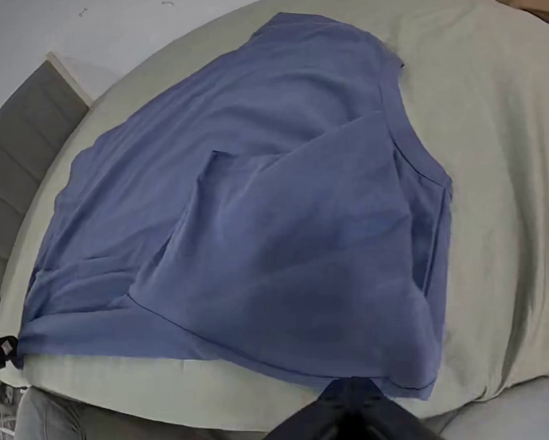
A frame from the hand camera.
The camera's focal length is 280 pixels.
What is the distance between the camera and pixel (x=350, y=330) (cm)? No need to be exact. ~15 cm
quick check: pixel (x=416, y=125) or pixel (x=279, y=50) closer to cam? Pixel (x=416, y=125)
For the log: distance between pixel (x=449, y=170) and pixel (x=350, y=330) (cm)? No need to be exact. ~13 cm
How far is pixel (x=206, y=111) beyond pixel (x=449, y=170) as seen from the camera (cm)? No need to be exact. ~20 cm
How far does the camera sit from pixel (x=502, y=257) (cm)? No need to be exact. ~12 cm
